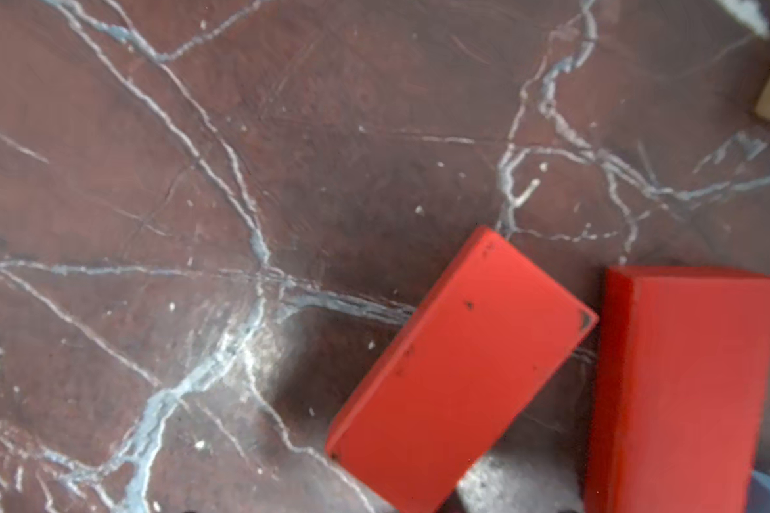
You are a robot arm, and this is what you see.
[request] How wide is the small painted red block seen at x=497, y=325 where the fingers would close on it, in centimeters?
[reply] Around 3.0 cm, I'd say.
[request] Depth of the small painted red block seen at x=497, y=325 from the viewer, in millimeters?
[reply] About 91 mm from the camera.
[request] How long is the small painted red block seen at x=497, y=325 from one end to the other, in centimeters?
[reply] Roughly 5.8 cm.
